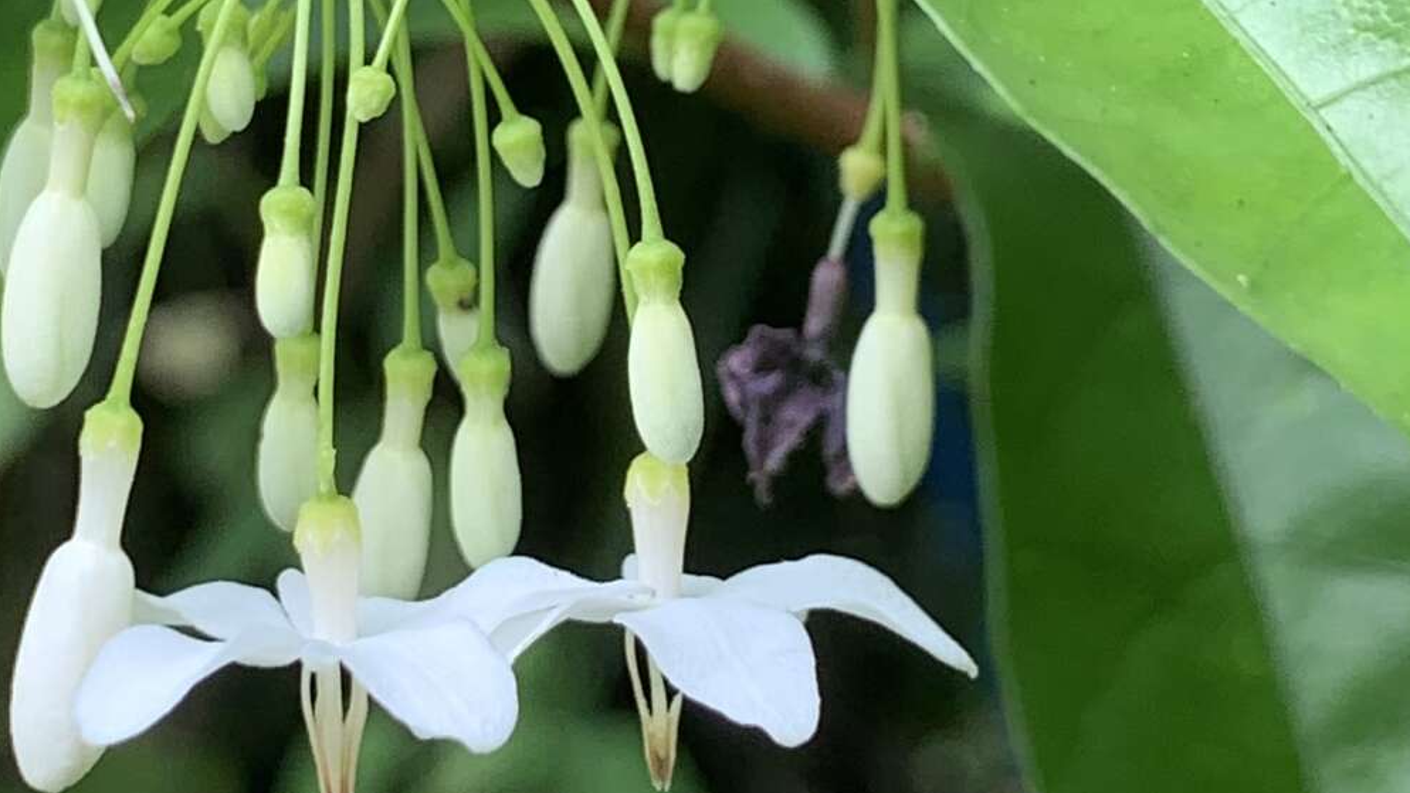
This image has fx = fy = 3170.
The estimated distance from the open white flower at x=697, y=622 to the elongated flower bud at x=75, y=607 is 0.021 meters.
The real-world width of the elongated flower bud at x=75, y=607 is close to 0.004 meters.
The z-distance from the camera to the open white flower at x=697, y=622 is 0.106 meters.
The actual length of the elongated flower bud at x=75, y=607 is close to 0.013 meters.
The elongated flower bud at x=75, y=607 lies at roughly 0.109 meters from the camera.
At its longest, the open white flower at x=697, y=622 measures roughly 0.018 meters.
